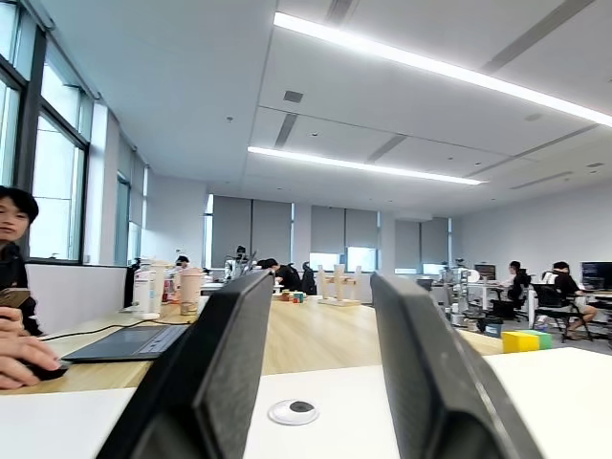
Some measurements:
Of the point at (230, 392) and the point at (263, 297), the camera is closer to the point at (230, 392).
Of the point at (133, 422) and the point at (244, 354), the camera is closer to the point at (133, 422).
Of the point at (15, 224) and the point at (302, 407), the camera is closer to the point at (302, 407).
